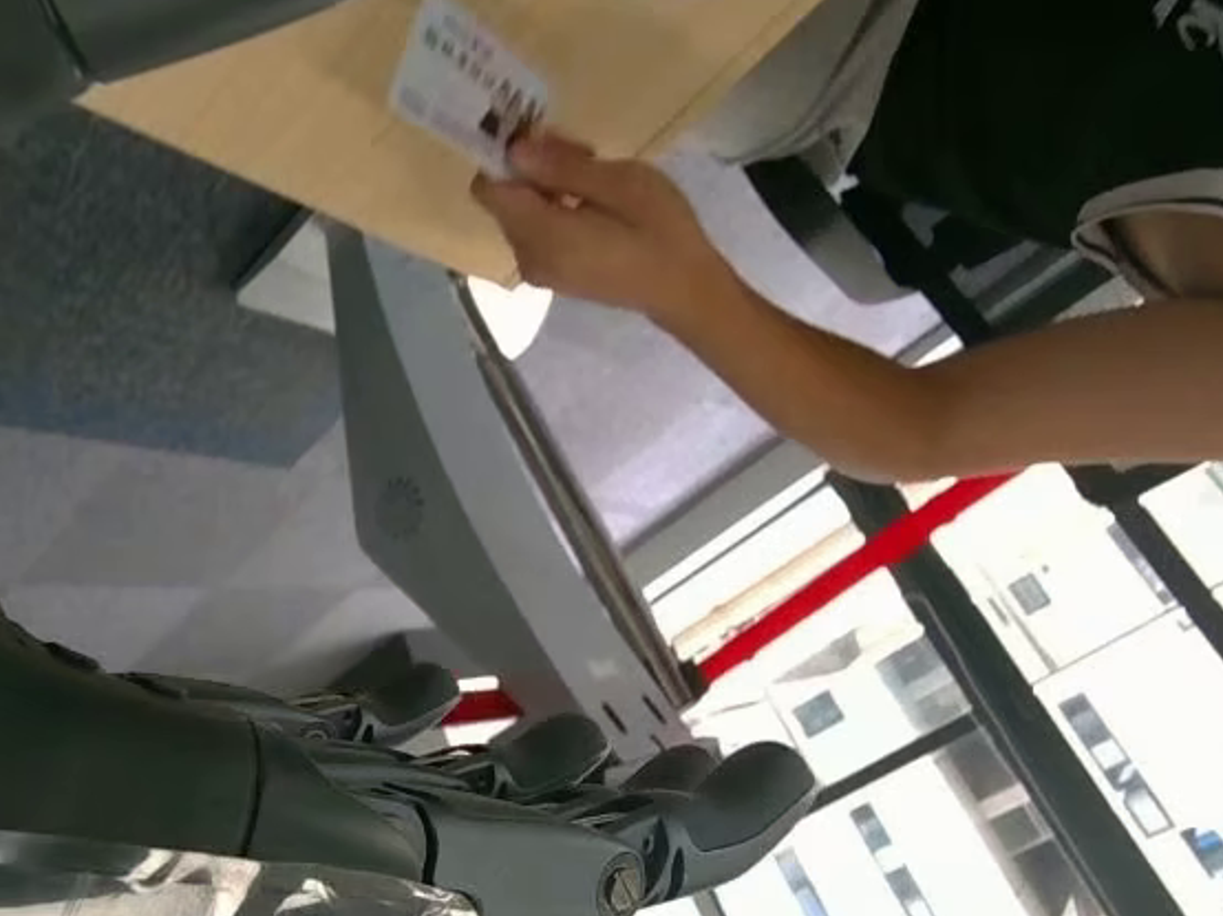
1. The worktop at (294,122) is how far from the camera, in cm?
44.1
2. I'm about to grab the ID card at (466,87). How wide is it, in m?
0.055
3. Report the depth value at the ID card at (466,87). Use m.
0.468
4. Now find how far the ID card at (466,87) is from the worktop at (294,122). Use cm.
8.7
